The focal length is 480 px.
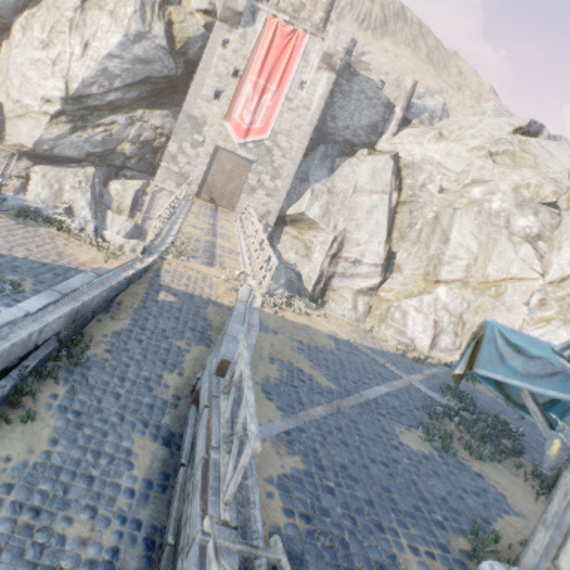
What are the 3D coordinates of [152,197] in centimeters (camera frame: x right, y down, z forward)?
(-932, -632, 3274)

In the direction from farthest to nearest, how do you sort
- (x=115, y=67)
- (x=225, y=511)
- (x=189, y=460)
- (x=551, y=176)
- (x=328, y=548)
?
(x=551, y=176)
(x=115, y=67)
(x=189, y=460)
(x=328, y=548)
(x=225, y=511)

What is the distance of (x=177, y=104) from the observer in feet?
108

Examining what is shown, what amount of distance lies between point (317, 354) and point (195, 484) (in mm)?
6853

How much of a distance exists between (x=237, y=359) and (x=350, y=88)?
31.5m

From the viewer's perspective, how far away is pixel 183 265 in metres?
16.2

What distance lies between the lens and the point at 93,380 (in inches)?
395

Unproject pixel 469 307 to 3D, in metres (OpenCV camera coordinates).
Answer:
(10.60, 1.06, 28.14)

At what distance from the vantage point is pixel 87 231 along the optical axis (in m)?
14.7

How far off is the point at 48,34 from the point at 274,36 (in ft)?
50.6

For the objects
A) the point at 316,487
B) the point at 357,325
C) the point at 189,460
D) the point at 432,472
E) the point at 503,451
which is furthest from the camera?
the point at 357,325

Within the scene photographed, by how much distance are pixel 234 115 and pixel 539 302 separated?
21.9 meters

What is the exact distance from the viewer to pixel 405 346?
58.4 feet

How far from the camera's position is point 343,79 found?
3483 cm

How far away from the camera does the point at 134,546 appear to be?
7683 mm

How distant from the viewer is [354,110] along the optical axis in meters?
35.7

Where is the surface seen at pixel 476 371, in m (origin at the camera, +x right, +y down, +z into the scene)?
(3.79, 1.61, 9.88)

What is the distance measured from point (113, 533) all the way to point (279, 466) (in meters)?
2.62

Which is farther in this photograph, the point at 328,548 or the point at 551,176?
the point at 551,176

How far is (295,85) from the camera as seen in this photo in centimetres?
3174

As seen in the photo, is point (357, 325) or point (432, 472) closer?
point (432, 472)

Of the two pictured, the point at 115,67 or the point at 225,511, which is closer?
the point at 225,511

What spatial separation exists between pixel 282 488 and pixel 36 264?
7.73 metres
